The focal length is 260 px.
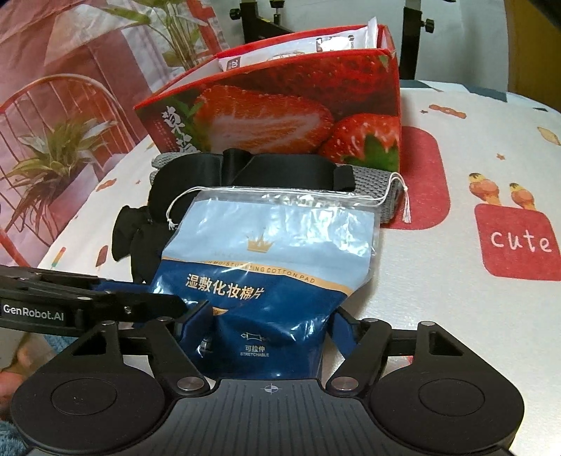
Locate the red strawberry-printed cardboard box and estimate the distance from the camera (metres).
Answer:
(280, 115), 0.225 metres

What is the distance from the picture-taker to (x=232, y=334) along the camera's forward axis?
129 millimetres

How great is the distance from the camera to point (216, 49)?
69.8cm

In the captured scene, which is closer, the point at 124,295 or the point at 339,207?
the point at 124,295

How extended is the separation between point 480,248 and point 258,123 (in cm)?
23.2

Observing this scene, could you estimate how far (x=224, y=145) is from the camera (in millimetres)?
281

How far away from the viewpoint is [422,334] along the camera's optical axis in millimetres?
73

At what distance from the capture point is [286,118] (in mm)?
225

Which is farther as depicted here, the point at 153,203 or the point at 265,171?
the point at 153,203

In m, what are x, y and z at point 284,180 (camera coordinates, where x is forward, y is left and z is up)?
(0.236, -0.015, 0.060)

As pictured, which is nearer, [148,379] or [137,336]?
[148,379]

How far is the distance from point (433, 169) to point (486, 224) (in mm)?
85

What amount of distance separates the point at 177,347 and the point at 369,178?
0.194 m

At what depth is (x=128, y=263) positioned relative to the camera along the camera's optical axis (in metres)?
0.282

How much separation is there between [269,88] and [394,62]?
11.1cm

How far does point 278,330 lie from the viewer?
121 millimetres

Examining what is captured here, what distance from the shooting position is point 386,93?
0.167m

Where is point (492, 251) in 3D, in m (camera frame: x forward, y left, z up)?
(0.151, -0.179, -0.005)
